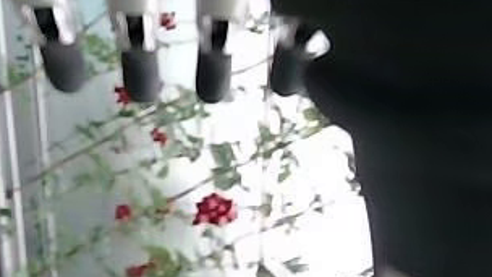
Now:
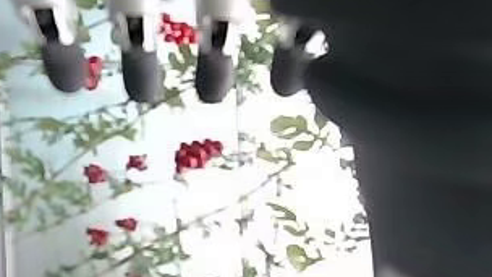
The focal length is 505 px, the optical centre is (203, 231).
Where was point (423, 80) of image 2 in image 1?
on the gripper
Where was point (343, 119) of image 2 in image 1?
on the gripper
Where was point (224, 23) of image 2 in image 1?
on the gripper
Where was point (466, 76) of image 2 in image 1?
on the gripper
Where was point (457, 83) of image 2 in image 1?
on the gripper
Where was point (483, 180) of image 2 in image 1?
on the gripper
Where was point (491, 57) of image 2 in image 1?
on the gripper
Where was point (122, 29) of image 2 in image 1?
on the gripper
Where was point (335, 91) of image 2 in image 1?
on the gripper
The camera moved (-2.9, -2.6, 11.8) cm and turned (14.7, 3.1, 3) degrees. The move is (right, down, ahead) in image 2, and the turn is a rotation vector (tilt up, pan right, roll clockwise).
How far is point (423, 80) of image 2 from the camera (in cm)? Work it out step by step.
Match in image 1: it moves with the camera, so can't triangulate
Depth ≈ 6.9 cm
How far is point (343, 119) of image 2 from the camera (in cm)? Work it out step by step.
Match in image 1: it moves with the camera, so can't triangulate
Depth ≈ 8.1 cm
